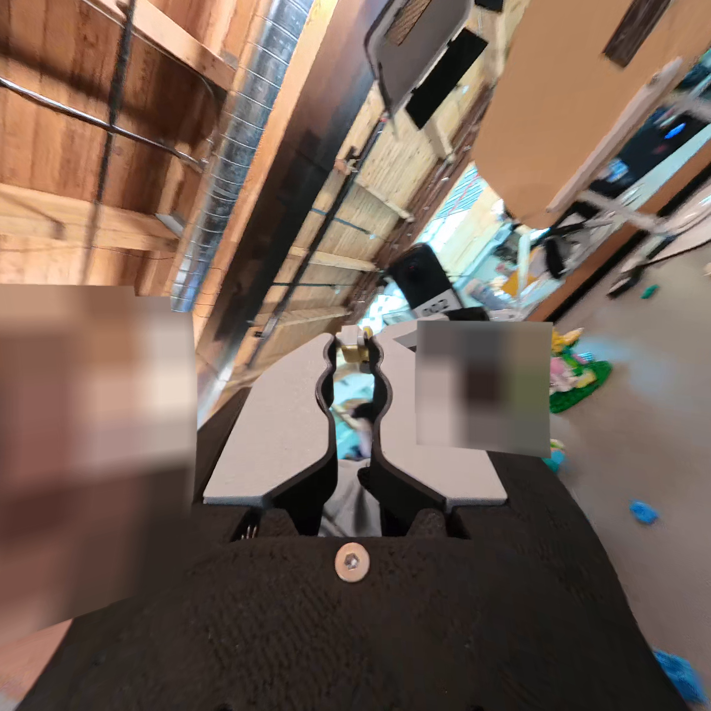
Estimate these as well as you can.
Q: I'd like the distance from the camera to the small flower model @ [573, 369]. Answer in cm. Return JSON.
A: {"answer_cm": 33.0}
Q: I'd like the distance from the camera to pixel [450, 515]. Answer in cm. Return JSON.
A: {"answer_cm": 6.2}
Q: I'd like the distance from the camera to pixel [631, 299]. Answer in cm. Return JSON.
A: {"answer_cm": 40.3}
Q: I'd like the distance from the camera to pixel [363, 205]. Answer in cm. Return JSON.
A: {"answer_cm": 493.8}
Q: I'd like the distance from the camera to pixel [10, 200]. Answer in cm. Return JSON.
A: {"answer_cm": 174.5}
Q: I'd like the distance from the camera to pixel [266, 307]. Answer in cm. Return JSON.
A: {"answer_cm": 464.6}
